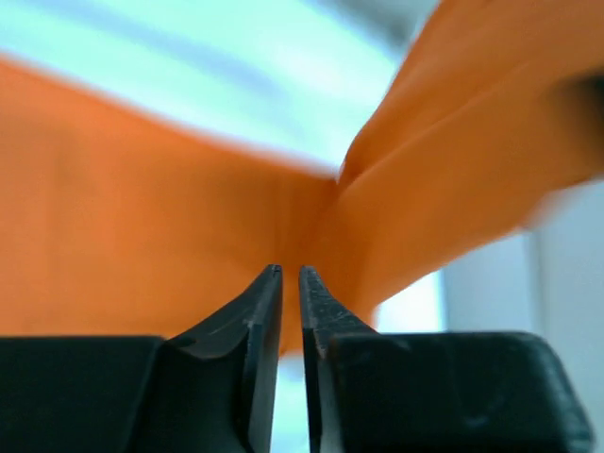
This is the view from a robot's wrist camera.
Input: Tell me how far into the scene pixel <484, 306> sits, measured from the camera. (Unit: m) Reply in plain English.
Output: The picture puts pixel <484, 306> at a depth of 0.780 metres.
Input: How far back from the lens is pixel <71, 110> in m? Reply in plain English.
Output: The camera sees pixel <71, 110> at a depth of 0.349 metres.
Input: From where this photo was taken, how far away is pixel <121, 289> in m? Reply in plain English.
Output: Judging by eye, pixel <121, 289> is 0.355 metres from the camera.
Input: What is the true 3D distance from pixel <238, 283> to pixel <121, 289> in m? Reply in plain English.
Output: The direct distance between pixel <238, 283> and pixel <121, 289> works out to 0.129 metres.
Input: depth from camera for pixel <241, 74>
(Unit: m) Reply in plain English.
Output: The z-distance from the camera to pixel <241, 74> is 0.504 metres.
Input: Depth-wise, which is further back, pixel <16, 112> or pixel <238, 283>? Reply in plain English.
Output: Comparing pixel <16, 112> with pixel <238, 283>, the object at greater depth is pixel <238, 283>.
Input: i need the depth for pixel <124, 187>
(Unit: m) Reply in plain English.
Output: Along the camera's viewing axis, pixel <124, 187> is 0.364 metres out.
